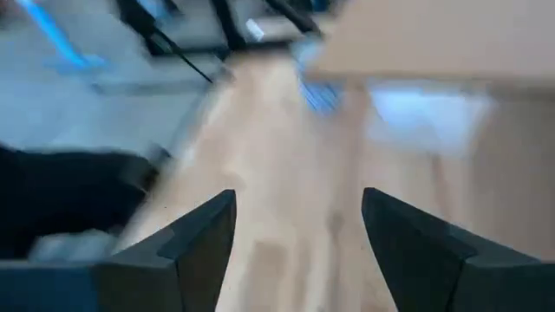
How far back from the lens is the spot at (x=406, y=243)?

It's roughly 0.078 m from the lens.

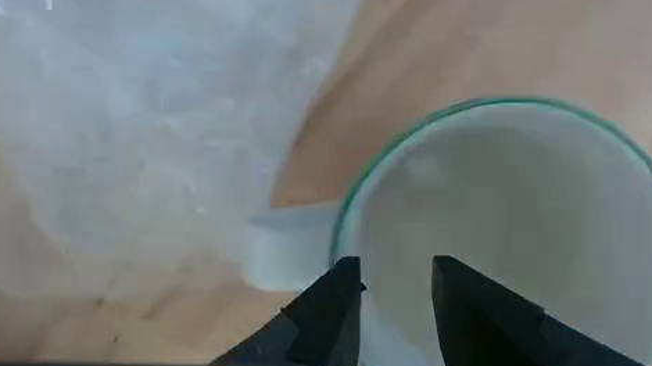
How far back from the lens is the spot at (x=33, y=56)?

It's roughly 0.200 m from the lens.

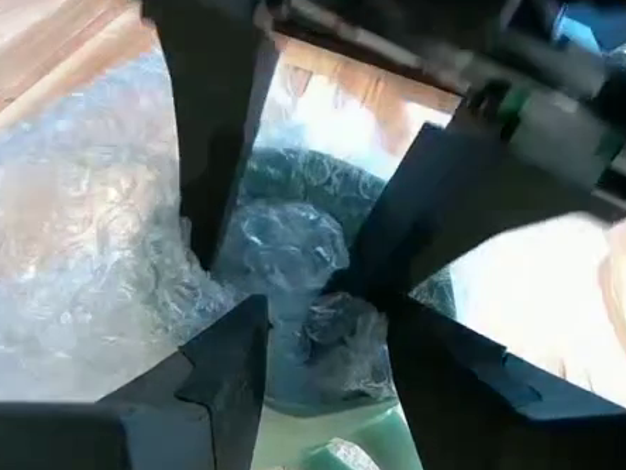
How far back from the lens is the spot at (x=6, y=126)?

It's roughly 0.247 m from the lens.

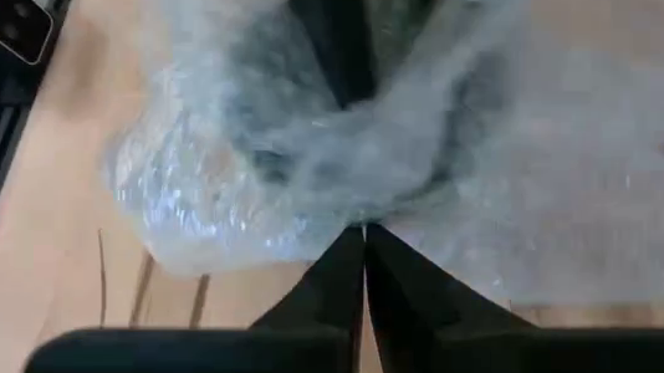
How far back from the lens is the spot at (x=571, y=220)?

It's roughly 0.179 m from the lens.

